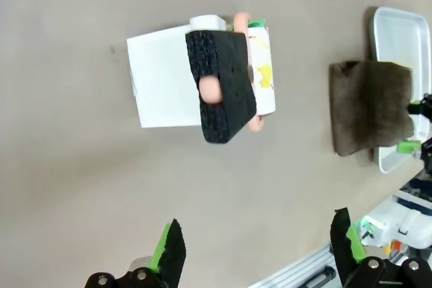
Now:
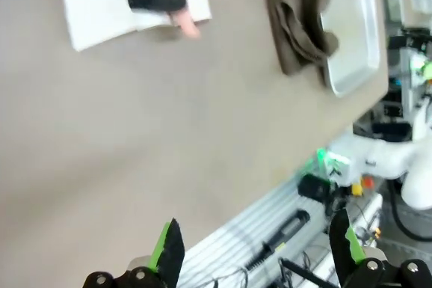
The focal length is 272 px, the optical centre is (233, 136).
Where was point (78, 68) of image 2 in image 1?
[141, 143]
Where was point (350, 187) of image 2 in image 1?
[380, 248]
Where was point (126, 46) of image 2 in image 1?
[190, 125]
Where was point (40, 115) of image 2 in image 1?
[101, 182]
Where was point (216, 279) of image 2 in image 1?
out of view
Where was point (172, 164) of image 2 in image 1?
[218, 233]
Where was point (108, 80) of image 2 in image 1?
[169, 157]
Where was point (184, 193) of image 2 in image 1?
[225, 257]
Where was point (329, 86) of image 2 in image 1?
[376, 162]
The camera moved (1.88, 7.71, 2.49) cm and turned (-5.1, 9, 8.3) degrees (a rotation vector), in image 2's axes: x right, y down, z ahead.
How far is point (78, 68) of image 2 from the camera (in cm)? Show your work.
In image 1: (141, 143)
Lens distortion: too large to triangulate
Depth by eye ≈ 26.4 cm
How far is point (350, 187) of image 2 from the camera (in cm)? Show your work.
In image 1: (380, 248)
Lens distortion: too large to triangulate
Depth by eye ≈ 98.2 cm
